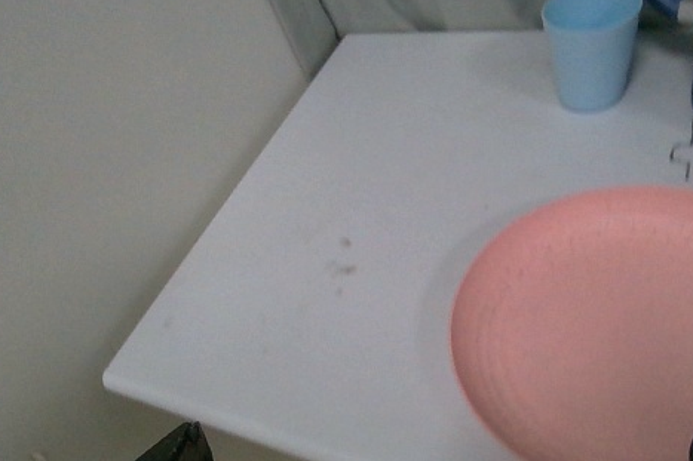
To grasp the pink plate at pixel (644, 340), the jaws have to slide right.
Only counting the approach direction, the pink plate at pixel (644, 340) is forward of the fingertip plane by 239 millimeters.
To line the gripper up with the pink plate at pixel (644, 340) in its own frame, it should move 160 millimeters to the right and 141 millimeters down.
